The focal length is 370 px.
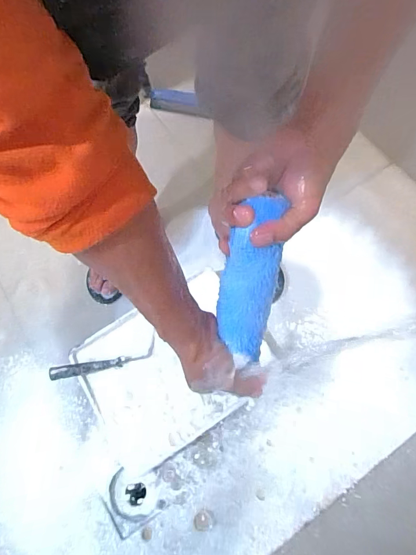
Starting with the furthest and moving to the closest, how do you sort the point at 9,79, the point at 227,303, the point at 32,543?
the point at 32,543, the point at 227,303, the point at 9,79

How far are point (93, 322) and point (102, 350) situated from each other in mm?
126

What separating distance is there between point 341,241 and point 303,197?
2.147 feet

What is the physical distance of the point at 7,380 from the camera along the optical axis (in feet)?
2.670

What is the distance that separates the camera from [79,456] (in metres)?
0.748

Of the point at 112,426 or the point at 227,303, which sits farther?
the point at 112,426

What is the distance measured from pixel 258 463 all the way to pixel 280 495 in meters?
0.067

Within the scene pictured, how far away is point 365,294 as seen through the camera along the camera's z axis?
876mm

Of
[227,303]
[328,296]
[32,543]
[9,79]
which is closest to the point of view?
[9,79]

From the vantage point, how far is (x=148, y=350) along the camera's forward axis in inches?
30.23

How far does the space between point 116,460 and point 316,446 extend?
0.400 metres

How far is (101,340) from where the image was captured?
777 millimetres

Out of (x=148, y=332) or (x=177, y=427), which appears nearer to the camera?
(x=177, y=427)

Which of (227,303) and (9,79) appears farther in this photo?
(227,303)

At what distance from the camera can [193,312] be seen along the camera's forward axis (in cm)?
38.1

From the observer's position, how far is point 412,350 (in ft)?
2.615

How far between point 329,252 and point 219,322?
0.615 metres

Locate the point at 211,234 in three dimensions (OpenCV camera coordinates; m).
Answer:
(0.008, -0.107, 0.920)

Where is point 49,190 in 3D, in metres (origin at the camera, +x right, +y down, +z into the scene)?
(-0.099, -0.054, 0.228)

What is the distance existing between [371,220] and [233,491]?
0.717 metres

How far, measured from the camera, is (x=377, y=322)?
84.1cm

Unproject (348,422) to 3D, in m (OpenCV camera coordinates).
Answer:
(0.289, 0.297, 0.753)

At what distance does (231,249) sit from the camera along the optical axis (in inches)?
14.36
